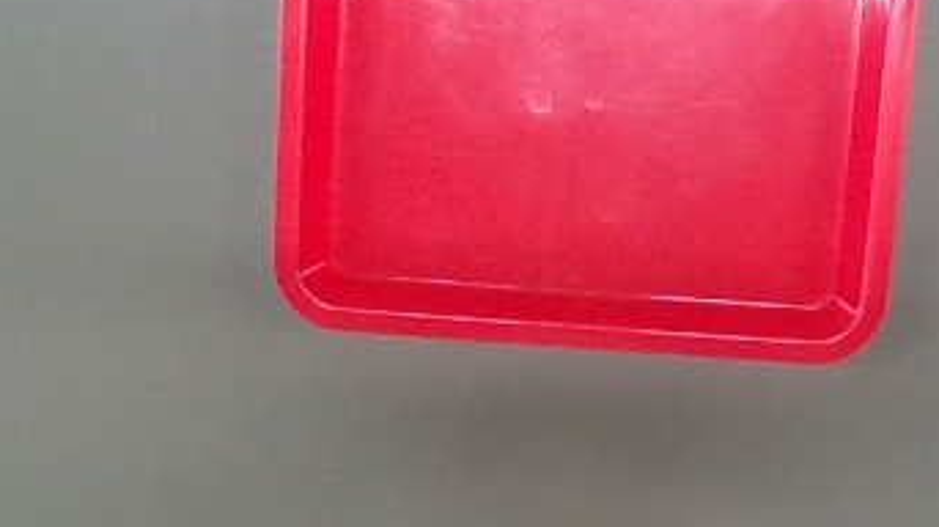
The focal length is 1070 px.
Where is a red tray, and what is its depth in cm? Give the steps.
Location: (597, 83)
Edges: (284, 76), (903, 119)
Apparent size = sqrt((903 - 284)**2 + (119 - 76)**2) = 620 px
Actual size ~ 33.0 cm
Distance = focal length * actual size / apparent size = 1070 * 33.0 / 620 = 57.0 cm
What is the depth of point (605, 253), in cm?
60.1
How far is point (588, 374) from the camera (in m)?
0.610
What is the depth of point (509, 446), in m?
0.615
